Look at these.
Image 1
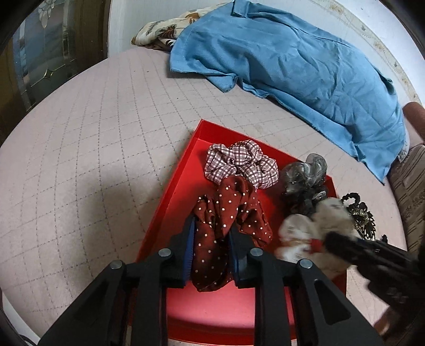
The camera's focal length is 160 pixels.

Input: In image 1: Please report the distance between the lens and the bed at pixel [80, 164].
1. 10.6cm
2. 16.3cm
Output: 2. 16.3cm
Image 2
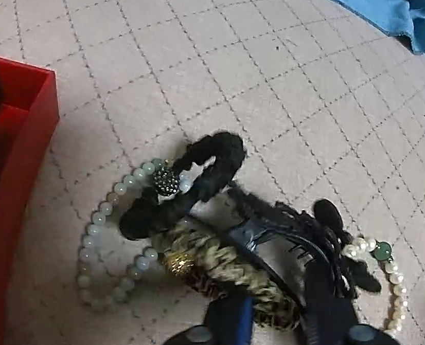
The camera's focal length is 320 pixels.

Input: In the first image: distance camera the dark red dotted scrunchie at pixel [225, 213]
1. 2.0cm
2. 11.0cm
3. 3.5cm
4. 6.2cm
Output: 2. 11.0cm
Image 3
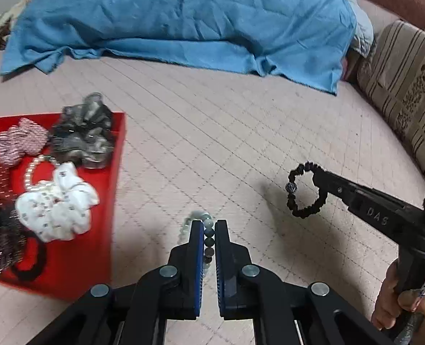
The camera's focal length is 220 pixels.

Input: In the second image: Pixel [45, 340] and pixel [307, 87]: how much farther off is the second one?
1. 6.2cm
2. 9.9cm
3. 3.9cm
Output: 2. 9.9cm
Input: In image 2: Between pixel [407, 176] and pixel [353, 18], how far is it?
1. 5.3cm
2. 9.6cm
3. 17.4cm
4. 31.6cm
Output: 3. 17.4cm
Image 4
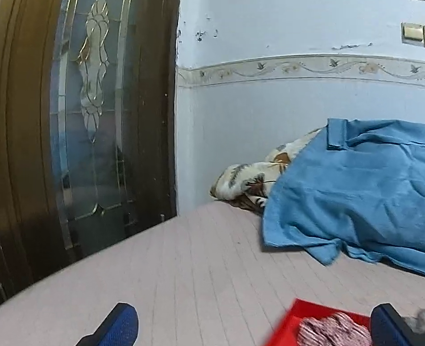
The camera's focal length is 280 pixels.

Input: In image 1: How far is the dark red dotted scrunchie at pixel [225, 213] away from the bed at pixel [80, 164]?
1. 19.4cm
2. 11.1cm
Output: 1. 19.4cm
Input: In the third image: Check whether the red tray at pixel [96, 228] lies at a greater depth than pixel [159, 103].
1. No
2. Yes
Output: 1. No
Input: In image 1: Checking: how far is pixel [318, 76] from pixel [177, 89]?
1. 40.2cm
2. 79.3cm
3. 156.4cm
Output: 1. 40.2cm
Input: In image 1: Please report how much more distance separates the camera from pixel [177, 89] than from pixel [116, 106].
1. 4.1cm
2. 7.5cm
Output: 2. 7.5cm
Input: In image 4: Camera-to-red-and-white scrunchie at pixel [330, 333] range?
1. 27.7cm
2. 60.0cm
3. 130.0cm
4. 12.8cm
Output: 1. 27.7cm
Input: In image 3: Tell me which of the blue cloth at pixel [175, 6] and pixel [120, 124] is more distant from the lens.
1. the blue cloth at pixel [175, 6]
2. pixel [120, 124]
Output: 1. the blue cloth at pixel [175, 6]
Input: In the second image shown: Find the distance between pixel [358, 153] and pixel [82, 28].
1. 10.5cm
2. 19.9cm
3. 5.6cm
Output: 2. 19.9cm
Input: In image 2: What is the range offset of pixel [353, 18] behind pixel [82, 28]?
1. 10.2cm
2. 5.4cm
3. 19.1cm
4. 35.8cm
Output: 1. 10.2cm
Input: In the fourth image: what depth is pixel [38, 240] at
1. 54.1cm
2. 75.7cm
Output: 2. 75.7cm
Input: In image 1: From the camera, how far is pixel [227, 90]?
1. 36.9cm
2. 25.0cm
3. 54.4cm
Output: 1. 36.9cm
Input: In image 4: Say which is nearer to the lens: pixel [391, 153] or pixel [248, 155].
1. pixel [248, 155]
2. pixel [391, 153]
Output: 2. pixel [391, 153]
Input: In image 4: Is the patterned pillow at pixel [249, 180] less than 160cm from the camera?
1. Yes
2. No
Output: 1. Yes
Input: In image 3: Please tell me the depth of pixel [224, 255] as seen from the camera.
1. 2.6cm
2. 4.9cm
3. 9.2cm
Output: 3. 9.2cm
